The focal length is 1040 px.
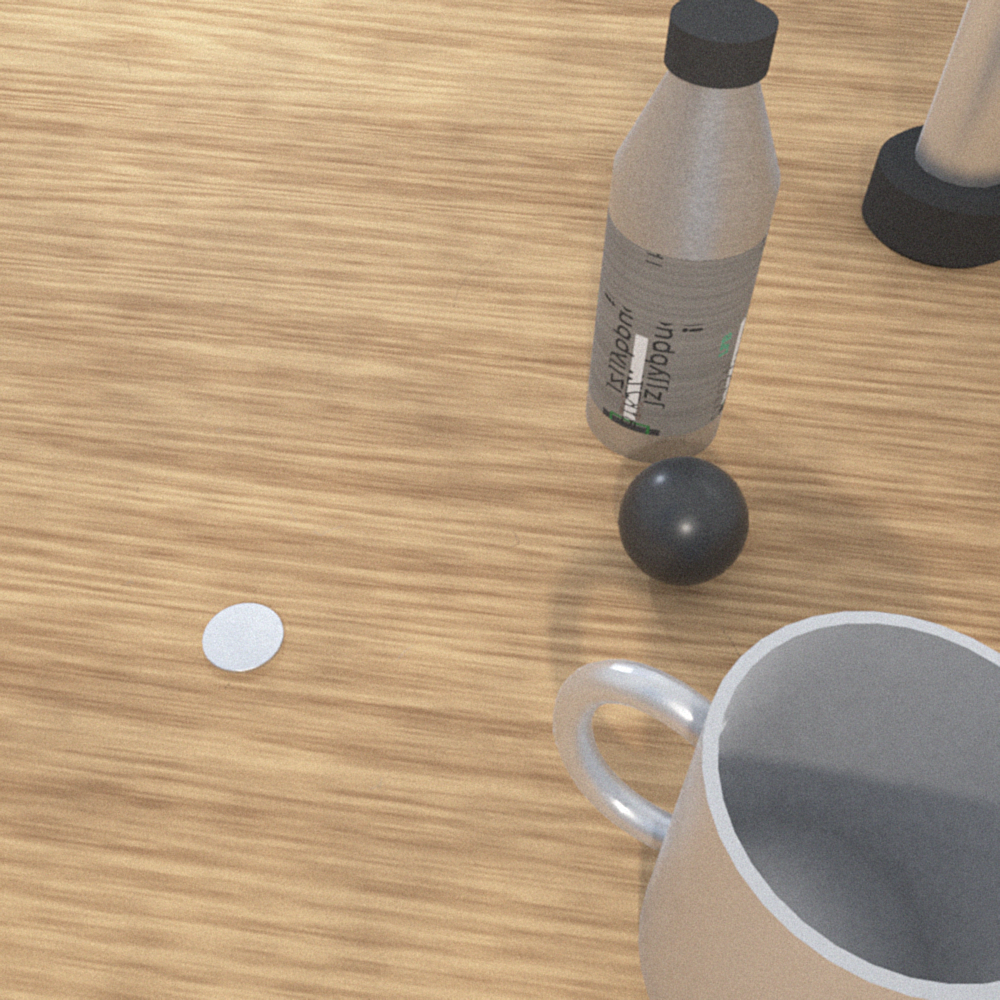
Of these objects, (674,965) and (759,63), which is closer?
(674,965)

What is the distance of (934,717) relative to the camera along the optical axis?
0.24m

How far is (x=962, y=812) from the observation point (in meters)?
0.24

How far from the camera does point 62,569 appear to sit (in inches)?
13.87

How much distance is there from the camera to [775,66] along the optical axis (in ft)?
1.93

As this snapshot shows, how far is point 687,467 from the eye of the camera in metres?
0.33

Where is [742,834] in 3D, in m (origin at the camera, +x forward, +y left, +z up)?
(0.292, -0.068, -0.094)

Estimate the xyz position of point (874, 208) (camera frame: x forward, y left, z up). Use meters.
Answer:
(0.475, -0.172, 0.134)

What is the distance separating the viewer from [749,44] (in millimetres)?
279

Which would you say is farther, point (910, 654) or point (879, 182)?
point (879, 182)

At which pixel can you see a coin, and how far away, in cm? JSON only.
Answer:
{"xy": [243, 638], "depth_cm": 33.3}

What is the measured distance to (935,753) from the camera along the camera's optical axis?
9.60 inches

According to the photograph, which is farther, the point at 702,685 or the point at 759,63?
the point at 702,685

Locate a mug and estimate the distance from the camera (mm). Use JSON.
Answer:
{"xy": [818, 812], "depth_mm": 288}

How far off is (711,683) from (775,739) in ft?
0.23

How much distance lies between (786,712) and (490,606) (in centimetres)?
12.2

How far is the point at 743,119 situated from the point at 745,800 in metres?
0.19

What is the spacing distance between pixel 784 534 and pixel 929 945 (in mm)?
143

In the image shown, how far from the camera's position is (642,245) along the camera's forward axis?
322mm
